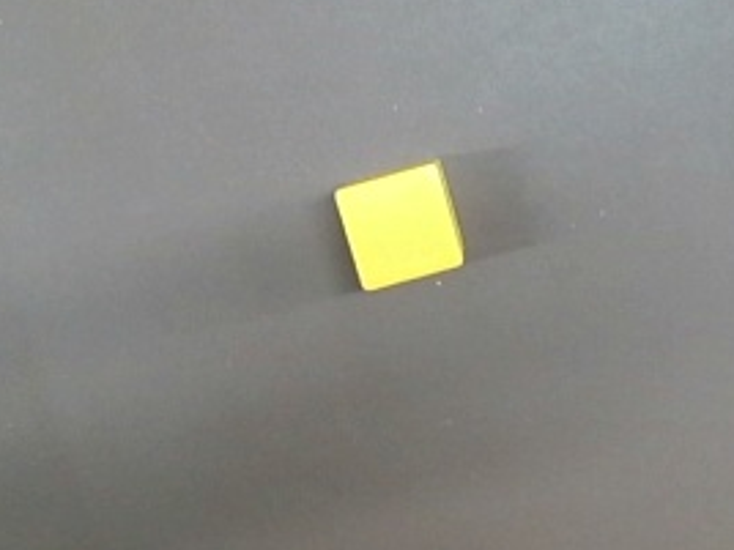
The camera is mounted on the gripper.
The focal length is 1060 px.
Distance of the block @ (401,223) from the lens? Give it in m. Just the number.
0.502
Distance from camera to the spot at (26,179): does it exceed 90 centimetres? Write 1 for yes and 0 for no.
0
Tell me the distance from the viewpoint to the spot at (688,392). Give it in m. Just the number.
0.544
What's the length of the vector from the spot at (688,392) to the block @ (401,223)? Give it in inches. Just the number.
7.1
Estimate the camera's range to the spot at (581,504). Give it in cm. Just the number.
56.0
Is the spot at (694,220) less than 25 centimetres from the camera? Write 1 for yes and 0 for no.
0
